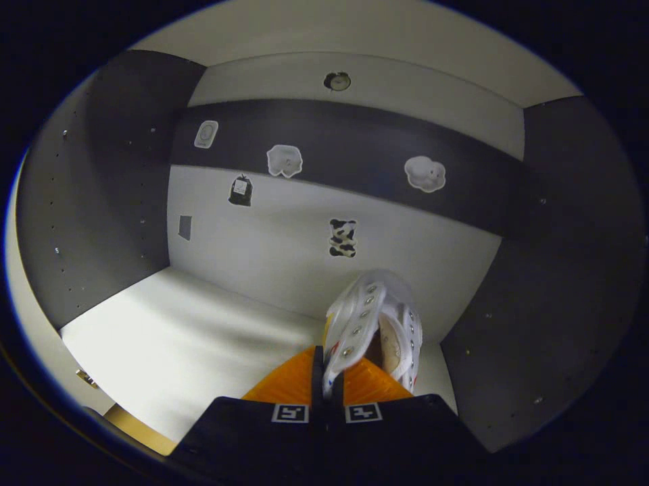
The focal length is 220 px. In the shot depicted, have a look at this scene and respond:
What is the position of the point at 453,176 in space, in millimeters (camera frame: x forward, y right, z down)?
(205, 147, -88)

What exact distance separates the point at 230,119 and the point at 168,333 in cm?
32.4

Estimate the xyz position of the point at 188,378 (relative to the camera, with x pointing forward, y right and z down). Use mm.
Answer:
(142, -139, 155)

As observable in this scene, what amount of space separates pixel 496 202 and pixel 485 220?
3.2 cm

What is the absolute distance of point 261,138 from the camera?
23.0 centimetres

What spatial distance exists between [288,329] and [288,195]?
7.81 inches

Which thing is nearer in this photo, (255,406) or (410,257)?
(255,406)

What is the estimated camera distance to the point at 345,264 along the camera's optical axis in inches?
10.45

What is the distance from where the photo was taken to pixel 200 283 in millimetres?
312

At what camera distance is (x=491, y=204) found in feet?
0.664

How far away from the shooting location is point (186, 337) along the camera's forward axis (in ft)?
0.647

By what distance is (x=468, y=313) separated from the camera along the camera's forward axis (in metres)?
0.236

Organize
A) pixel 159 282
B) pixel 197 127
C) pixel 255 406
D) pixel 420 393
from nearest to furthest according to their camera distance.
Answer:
pixel 255 406 < pixel 420 393 < pixel 197 127 < pixel 159 282

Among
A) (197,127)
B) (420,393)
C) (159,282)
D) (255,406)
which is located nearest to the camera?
(255,406)

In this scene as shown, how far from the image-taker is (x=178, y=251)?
31.4 cm

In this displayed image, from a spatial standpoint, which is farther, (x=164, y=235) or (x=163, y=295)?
(x=164, y=235)

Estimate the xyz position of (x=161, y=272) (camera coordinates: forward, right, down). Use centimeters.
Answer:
(30.3, -29.4, 5.7)

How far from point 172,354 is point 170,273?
7.74 inches

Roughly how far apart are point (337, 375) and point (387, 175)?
21.8 centimetres

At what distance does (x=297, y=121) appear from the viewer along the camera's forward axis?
0.712 feet

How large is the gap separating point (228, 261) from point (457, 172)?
335mm

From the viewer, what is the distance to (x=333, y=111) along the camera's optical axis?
20.7cm

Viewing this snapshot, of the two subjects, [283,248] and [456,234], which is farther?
[283,248]
